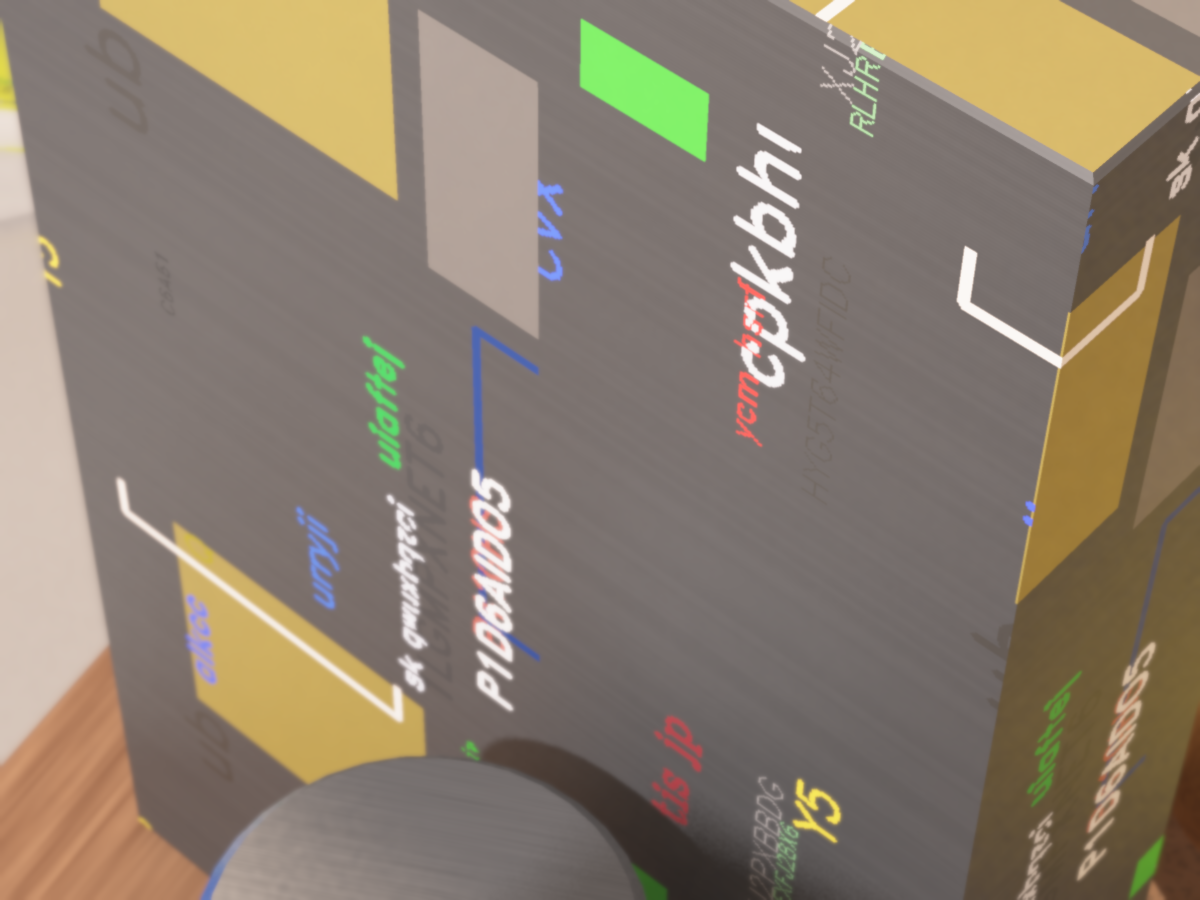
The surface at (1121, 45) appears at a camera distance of 32.2 centimeters.
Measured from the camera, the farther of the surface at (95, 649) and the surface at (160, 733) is the surface at (95, 649).
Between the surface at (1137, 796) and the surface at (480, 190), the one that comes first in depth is the surface at (480, 190).
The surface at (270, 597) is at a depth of 50.3 centimeters.
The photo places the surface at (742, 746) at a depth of 42.3 centimeters.
